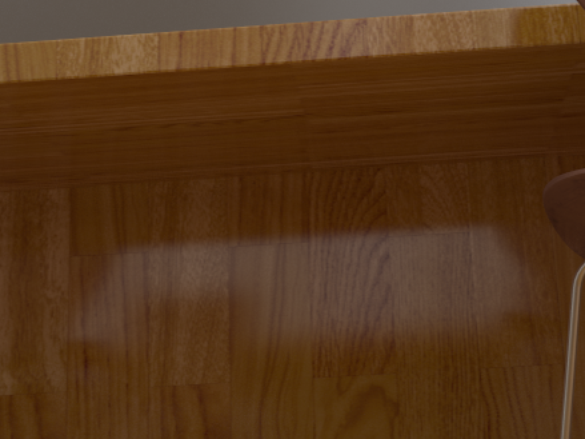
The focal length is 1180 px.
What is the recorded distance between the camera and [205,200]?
1.76 meters

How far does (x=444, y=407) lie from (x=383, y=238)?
0.84 ft

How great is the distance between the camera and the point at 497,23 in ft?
4.24

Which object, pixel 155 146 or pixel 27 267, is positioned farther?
pixel 27 267

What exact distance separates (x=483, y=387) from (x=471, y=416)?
1.7 inches

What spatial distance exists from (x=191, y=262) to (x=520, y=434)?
527 mm

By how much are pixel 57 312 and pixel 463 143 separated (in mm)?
634

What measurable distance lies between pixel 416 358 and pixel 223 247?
1.06 feet

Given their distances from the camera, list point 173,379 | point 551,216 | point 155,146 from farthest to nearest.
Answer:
point 173,379 → point 155,146 → point 551,216

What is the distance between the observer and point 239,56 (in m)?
1.32

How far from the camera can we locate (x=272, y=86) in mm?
1379

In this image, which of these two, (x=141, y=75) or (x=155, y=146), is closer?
(x=141, y=75)

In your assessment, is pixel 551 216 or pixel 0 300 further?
pixel 0 300

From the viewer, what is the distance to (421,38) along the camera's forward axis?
130 cm

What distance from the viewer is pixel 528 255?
168 centimetres

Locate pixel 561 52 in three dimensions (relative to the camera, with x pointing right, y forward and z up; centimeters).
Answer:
(30, 130, 19)

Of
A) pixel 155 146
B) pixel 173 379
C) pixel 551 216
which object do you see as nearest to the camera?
pixel 551 216

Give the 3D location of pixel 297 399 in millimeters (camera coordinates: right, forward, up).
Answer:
(8, 1675, -251)

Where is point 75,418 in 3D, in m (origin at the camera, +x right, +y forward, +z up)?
(-0.31, 1.71, -0.28)

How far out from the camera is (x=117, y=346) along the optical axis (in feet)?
5.65

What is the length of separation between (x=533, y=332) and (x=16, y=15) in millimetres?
957

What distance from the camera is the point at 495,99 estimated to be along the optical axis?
1.45 metres

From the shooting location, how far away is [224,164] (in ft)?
5.55
